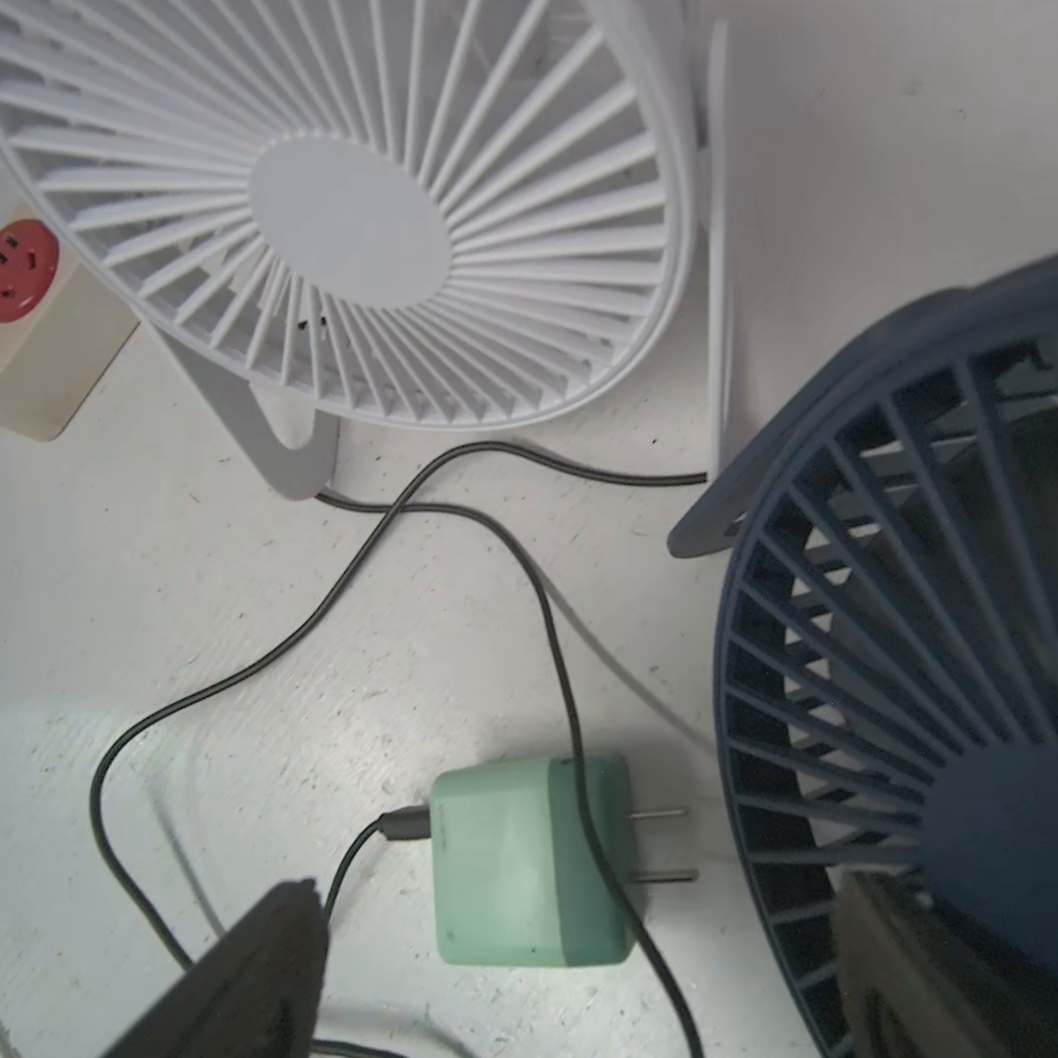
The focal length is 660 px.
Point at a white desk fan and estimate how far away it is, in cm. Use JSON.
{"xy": [349, 126], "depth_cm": 11.0}
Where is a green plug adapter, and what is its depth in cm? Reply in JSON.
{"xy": [526, 909], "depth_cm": 14.7}
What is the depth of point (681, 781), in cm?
16.3
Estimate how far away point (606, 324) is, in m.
0.14
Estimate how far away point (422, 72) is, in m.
0.10
